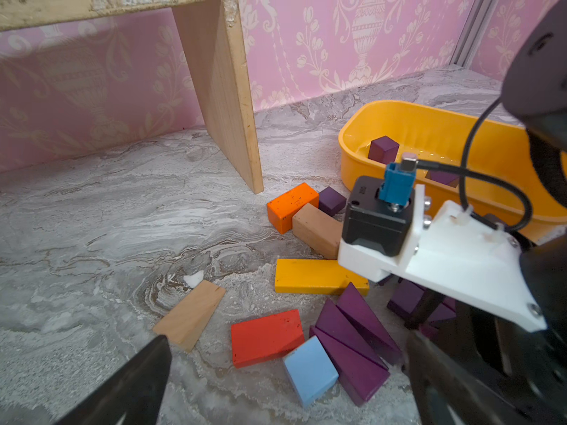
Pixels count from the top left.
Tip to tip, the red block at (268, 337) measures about 59mm.
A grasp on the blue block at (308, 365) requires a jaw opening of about 31mm.
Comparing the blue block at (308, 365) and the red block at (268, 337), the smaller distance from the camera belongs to the blue block.
